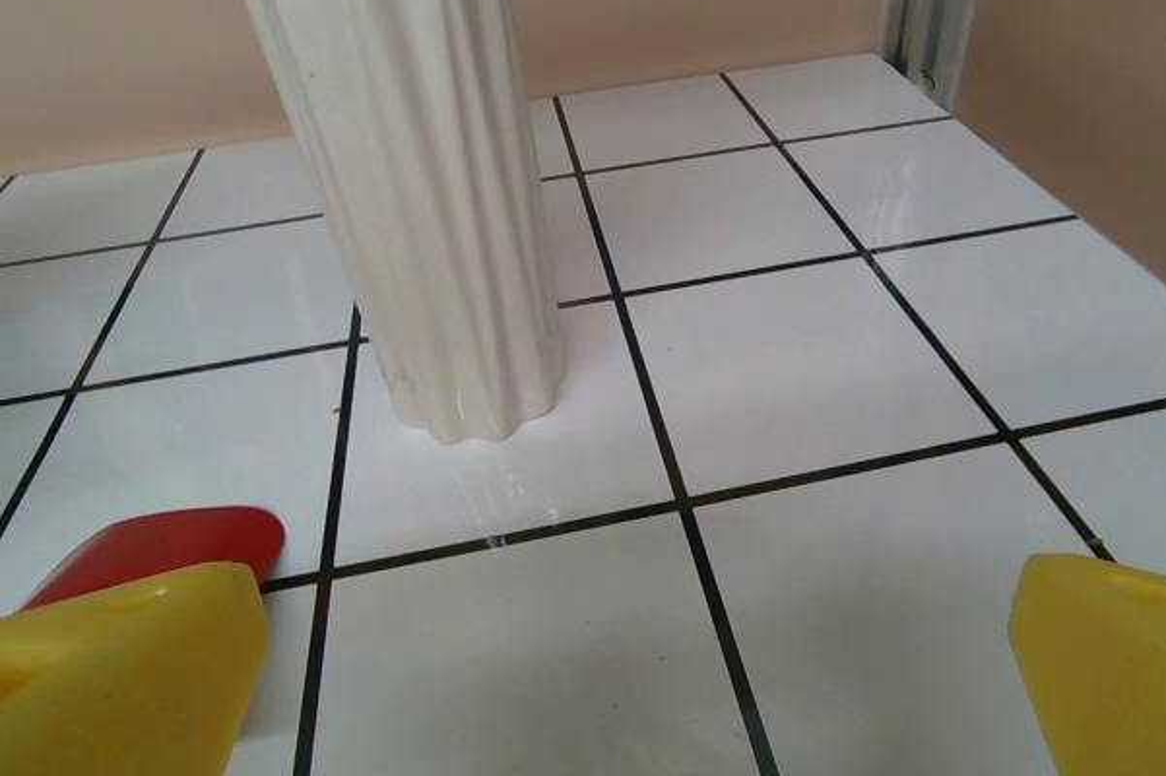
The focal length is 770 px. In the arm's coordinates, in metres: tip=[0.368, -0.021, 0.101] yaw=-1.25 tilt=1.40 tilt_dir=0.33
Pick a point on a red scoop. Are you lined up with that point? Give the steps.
Red scoop: pixel (165, 540)
Spot straight below the gripper: below the image
Gap right in the image ~ -0.134 m
Gap up in the image ~ 0.077 m
Image right, in the arm's axes = (cos(yaw), sin(yaw)) = (cos(-1.25), sin(-1.25)) = (0.315, -0.949)
Image up, in the arm's axes = (-sin(yaw), cos(yaw)) = (0.949, 0.315)
Move = gap right * image right + gap up * image up = -0.134 * (0.315, -0.949) + 0.077 * (0.949, 0.315) = (0.031, 0.151) m
New position = tip + move = (0.368, -0.021) + (0.031, 0.151) = (0.399, 0.130) m
Distance to move = sqrt(0.031**2 + 0.151**2) = 0.154 m
Lined up (within 0.02 m)? 0.154 >= 0.02, so no
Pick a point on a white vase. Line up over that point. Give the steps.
White vase: pixel (437, 175)
Spot straight below the gripper: below the image
Gap right in the image ~ -0.045 m
Gap up in the image ~ 0.112 m
Image right, in the arm's axes = (cos(yaw), sin(yaw)) = (cos(-1.25), sin(-1.25)) = (0.315, -0.949)
Image up, in the arm's axes = (-sin(yaw), cos(yaw)) = (0.949, 0.315)
Move = gap right * image right + gap up * image up = -0.045 * (0.315, -0.949) + 0.112 * (0.949, 0.315) = (0.092, 0.078) m
New position = tip + move = (0.368, -0.021) + (0.092, 0.078) = (0.460, 0.057) m
Distance to move = sqrt(0.092**2 + 0.078**2) = 0.121 m
Lined up before the move (within 0.02 m)? 0.121 >= 0.02, so no
